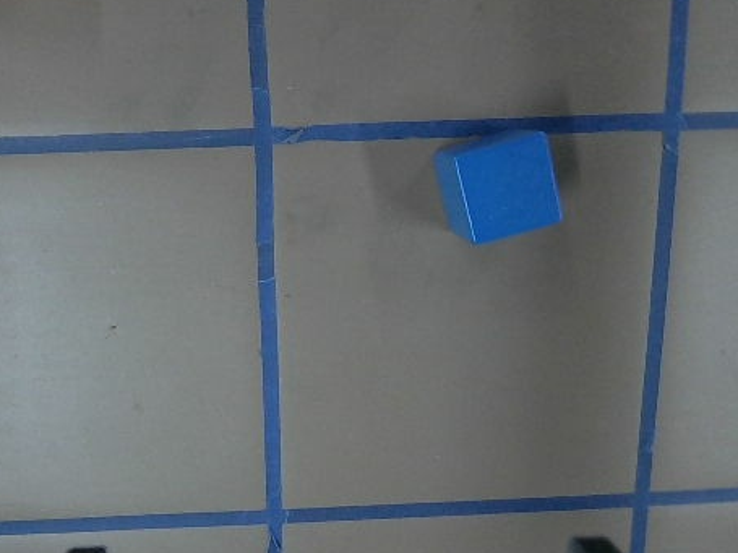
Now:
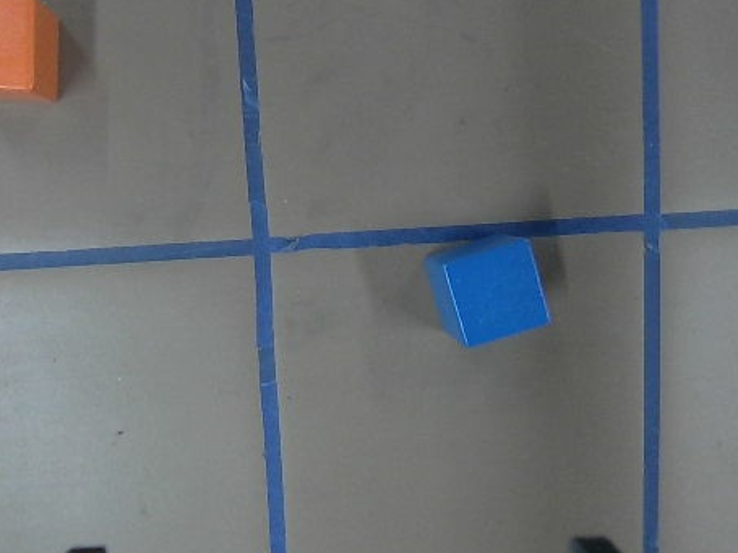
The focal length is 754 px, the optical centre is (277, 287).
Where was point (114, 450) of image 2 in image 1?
[107, 344]
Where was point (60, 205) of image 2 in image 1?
[51, 85]
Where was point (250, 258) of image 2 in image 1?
[251, 149]
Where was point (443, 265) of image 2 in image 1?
[454, 158]
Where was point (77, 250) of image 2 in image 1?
[68, 135]
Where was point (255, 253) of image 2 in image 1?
[256, 144]
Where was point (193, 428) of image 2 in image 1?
[189, 325]
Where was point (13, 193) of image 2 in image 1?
[0, 72]
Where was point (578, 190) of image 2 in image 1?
[597, 85]
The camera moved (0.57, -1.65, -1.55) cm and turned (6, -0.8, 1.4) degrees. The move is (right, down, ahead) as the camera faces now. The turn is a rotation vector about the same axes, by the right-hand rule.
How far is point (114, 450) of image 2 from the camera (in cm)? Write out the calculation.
In image 1: (107, 344)
Lens distortion: small
Corrected for the turn = (107, 344) rotated by (-6, 0.8, -1.4) degrees = (118, 428)
Disparity in y = 428 - 450 = -22 px
Pixels from centre = 428 - 287 = 141 px
Depth = (focal length * move down - pixels from centre * move ahead) / disparity = (754 * (-1.65) - 141 * (-1.55)) / (-22) = (-1244.1 - (-218.55)) / (-22) = -1025.55 / (-22) = 46.6 cm
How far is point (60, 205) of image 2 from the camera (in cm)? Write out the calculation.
In image 1: (51, 85)
Lens distortion: small
Corrected for the turn = (51, 85) rotated by (-6, 0.8, -1.4) degrees = (63, 173)
Disparity in y = 173 - 205 = -32 px
Pixels from centre = 173 - 287 = -114 px
Depth = (focal length * move down - pixels from centre * move ahead) / disparity = (754 * (-1.65) - (-114) * (-1.55)) / (-32) = (-1244.1 - 176.7) / (-32) = -1420.8 / (-32) = 44.4 cm
